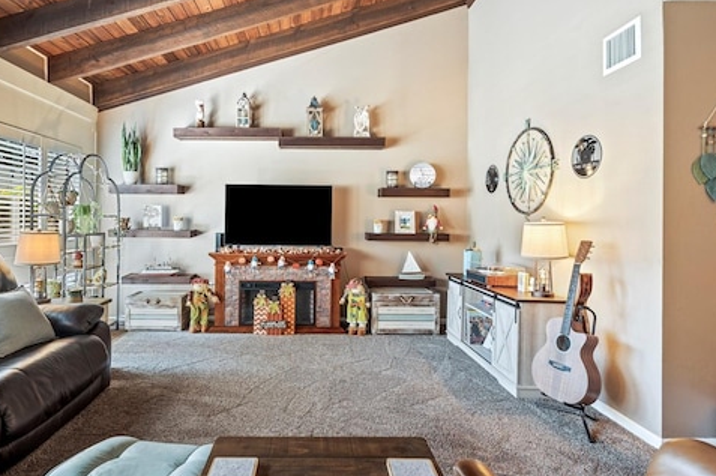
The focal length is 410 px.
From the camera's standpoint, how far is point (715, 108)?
98.5 inches

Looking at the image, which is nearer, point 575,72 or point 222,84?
point 575,72

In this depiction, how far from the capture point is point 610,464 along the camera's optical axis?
7.89ft

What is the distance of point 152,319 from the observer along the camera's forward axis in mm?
4905

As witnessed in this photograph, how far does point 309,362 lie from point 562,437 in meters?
2.14

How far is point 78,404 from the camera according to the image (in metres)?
2.72

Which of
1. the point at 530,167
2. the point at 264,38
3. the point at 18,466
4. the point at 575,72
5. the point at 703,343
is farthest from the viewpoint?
the point at 264,38

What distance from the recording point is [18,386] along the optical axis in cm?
216

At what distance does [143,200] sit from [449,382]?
4349 mm

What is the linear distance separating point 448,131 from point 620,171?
2.84 meters

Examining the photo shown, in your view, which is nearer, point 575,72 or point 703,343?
point 703,343

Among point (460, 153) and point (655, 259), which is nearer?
point (655, 259)

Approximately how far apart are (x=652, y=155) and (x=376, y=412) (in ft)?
8.03

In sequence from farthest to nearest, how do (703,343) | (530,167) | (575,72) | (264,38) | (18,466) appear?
1. (264,38)
2. (530,167)
3. (575,72)
4. (703,343)
5. (18,466)

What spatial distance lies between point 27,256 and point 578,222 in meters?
4.51

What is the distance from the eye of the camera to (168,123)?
5236 mm

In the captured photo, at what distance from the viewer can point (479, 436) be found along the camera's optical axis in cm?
267

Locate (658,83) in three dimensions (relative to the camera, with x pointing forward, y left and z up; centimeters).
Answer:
(252, -181, 94)

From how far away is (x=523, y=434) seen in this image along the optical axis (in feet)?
8.87

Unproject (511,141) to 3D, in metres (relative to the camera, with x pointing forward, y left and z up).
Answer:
(4.31, -1.59, 1.01)

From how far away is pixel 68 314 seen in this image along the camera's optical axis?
303 cm

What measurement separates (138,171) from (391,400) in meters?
4.28

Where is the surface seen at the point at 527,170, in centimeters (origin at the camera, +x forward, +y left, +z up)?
(396, -161, 66)
